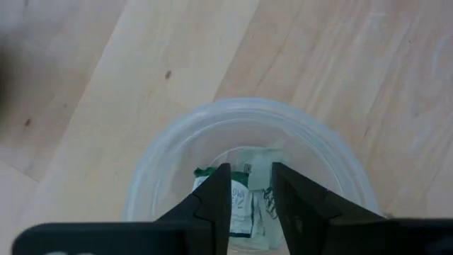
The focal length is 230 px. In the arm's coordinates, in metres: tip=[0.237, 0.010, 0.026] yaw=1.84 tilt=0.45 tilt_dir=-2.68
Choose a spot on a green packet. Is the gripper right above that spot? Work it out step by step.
Green packet: pixel (241, 223)
Where the gripper would land: (249, 165)
Offset right in the image ≈ -0.006 m
Offset up in the image ≈ -0.032 m
Image right, in the arm's axes = (cos(yaw), sin(yaw)) = (cos(1.84), sin(1.84)) = (-0.266, 0.964)
Image up, in the arm's axes = (-sin(yaw), cos(yaw)) = (-0.964, -0.266)
Move = offset right × image right + offset up × image up = -0.006 × (-0.266, 0.964) + (-0.032) × (-0.964, -0.266) = (0.032, 0.003) m
New position = tip + move = (0.237, 0.010) + (0.032, 0.003) = (0.269, 0.013) m
Distance to move = √(0.032² + 0.003²) = 0.032 m
Lined up (within 0.02 m)? 0.032 ≥ 0.02, so no
